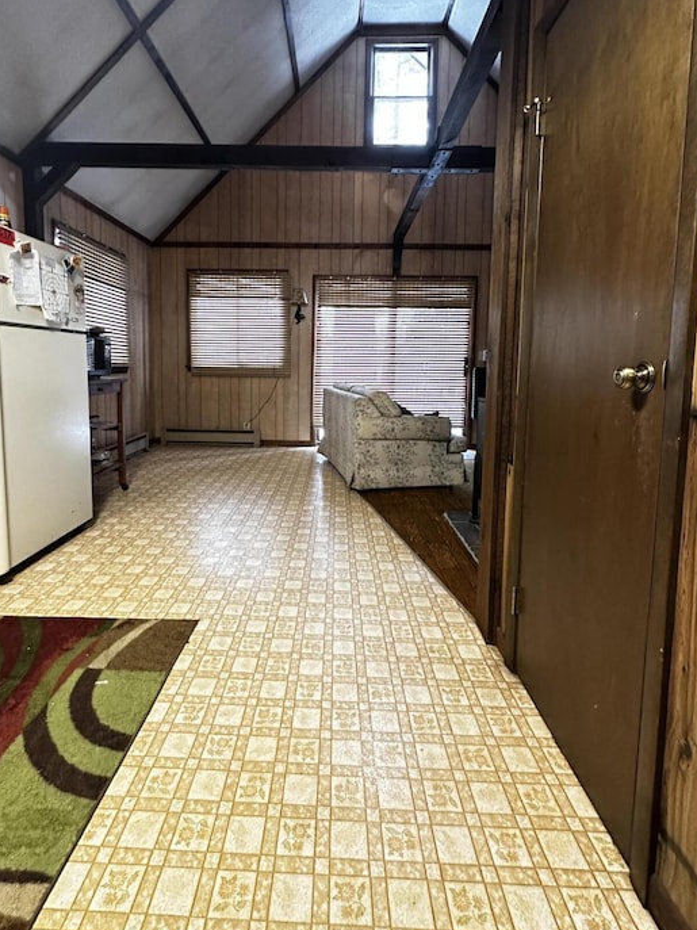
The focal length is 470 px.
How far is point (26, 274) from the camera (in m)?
2.19
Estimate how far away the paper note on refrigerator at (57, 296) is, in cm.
241.8
